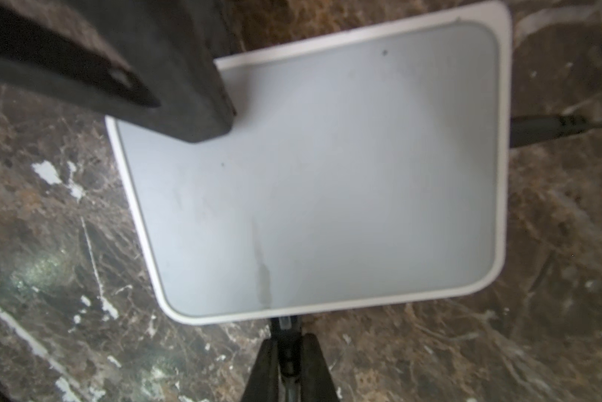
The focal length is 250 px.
The vertical direction in the image that takes the gripper away from the switch is down.
For the switch versus the black plug in the camera frame, the vertical direction is up.
